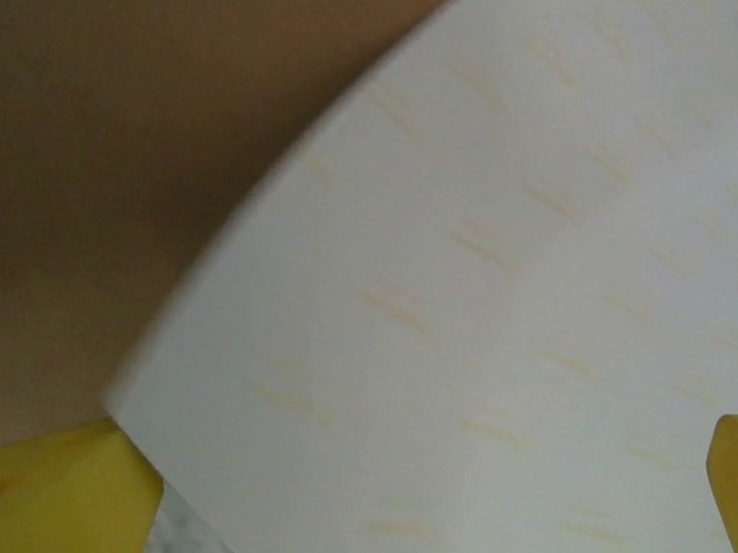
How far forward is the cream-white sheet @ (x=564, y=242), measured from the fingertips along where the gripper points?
Still 5.8 inches.
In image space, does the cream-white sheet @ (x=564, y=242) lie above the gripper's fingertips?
Yes.
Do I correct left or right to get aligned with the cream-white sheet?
Hmm, right.
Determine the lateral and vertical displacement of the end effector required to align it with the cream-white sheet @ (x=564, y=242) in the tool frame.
The gripper should go 2.2 inches right and 1.3 inches down.
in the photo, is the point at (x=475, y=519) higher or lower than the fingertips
In the photo, the point at (x=475, y=519) appears lower than the fingertips.
